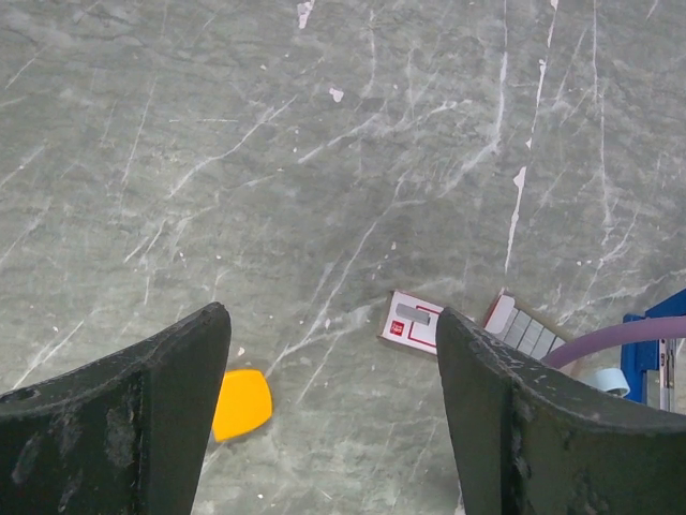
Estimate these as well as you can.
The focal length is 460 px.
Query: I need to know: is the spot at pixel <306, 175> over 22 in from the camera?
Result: No
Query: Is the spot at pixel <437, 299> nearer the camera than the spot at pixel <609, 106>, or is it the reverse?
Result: The spot at pixel <437, 299>
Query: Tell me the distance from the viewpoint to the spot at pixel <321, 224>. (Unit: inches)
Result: 14.5 in
